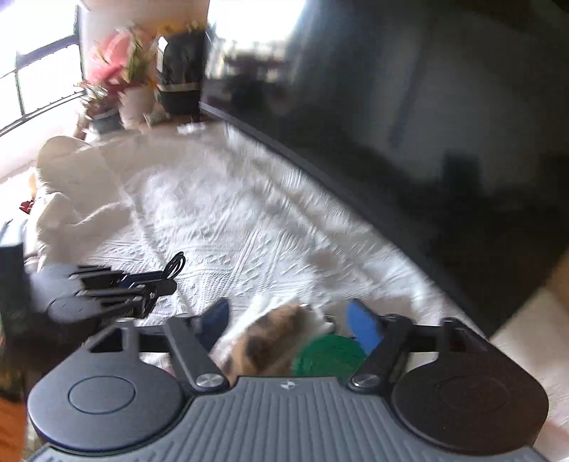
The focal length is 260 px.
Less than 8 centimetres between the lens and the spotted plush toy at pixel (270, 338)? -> no
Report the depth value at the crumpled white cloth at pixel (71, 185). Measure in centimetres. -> 42.2 centimetres
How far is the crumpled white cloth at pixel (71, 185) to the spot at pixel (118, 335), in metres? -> 0.565 metres
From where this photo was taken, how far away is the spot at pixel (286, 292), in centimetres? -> 28.2 centimetres
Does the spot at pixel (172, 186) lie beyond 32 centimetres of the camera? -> yes
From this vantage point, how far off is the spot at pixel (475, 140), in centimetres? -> 17.5 centimetres
